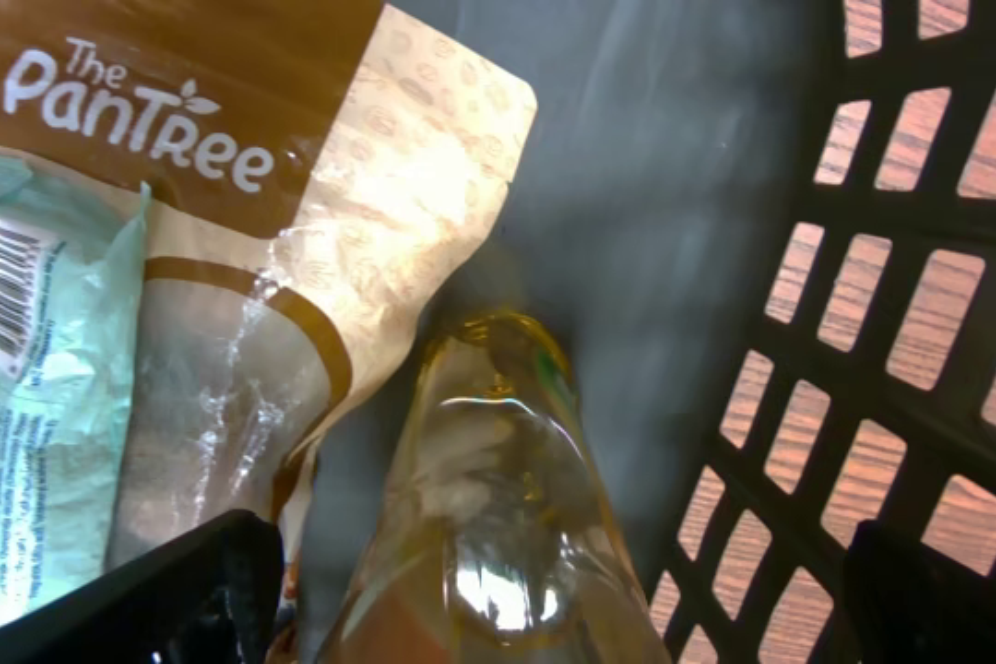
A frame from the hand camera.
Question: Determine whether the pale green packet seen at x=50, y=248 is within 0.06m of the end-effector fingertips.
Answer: Nope.

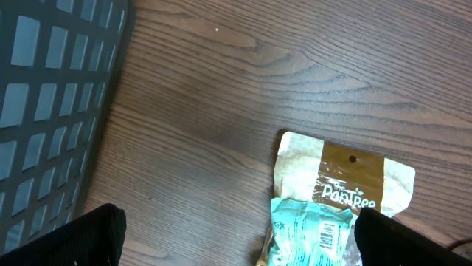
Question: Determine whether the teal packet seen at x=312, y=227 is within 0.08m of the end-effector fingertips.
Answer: Nope.

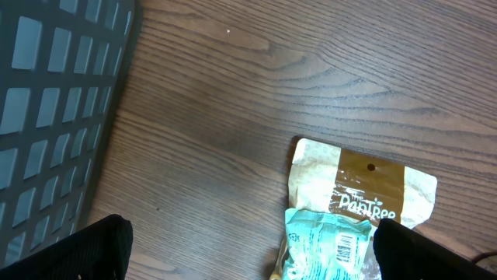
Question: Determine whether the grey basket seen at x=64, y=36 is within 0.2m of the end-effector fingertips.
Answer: Yep.

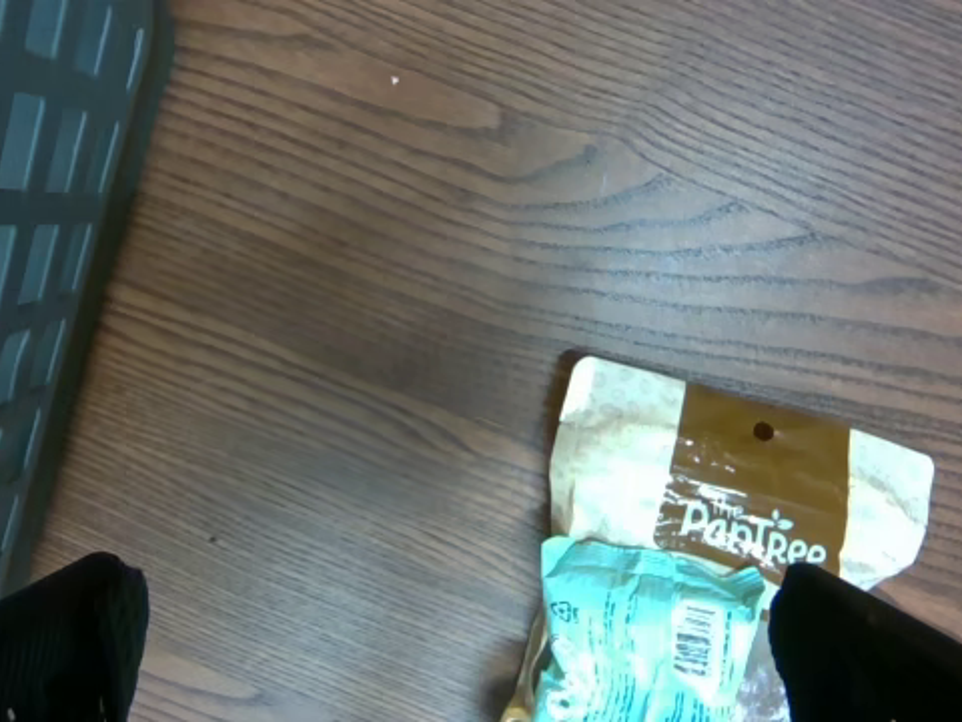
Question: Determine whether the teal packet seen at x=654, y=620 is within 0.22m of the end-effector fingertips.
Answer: Yep.

